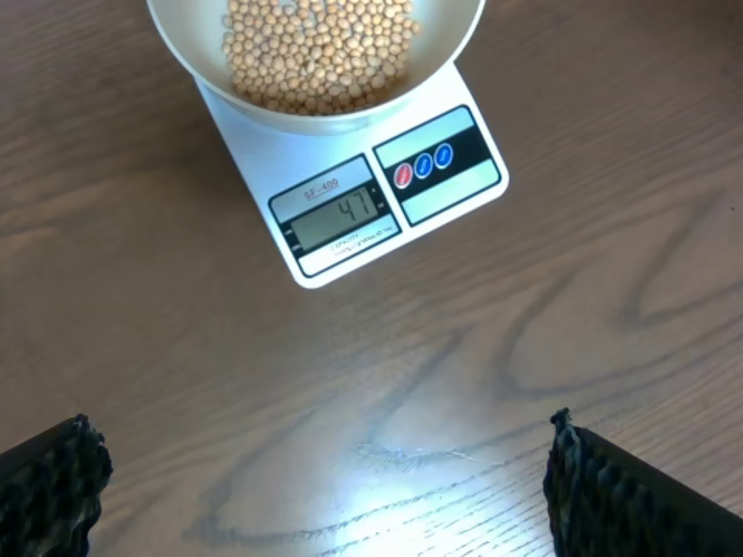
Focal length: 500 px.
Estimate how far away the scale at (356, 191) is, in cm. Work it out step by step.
Real size ~ 14.9 cm
Edge pixels: (251, 190), (463, 84)
Size in pixels = sqrt((463 - 251)**2 + (190 - 84)**2) = 237 px
Depth = focal length * real size / size in pixels = 500 * 14.9 / 237 = 31.4 cm
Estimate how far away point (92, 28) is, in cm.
34.0
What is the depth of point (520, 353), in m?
0.324
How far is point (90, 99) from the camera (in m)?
0.335
